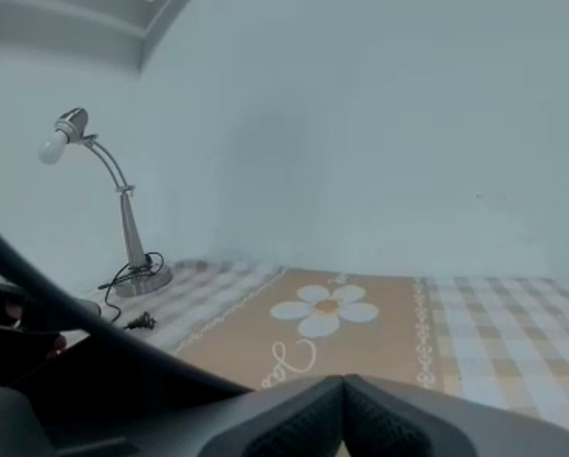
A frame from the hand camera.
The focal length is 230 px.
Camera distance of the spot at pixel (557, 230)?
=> Roughly 11.3 in.
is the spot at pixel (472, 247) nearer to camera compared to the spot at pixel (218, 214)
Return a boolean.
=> True
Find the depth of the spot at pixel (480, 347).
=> Roughly 7.5 in.
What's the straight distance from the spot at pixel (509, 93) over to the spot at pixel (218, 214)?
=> Roughly 30.1 in.
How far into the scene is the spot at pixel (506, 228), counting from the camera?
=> Roughly 13.7 in.
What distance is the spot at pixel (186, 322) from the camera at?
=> Roughly 14.6 in.
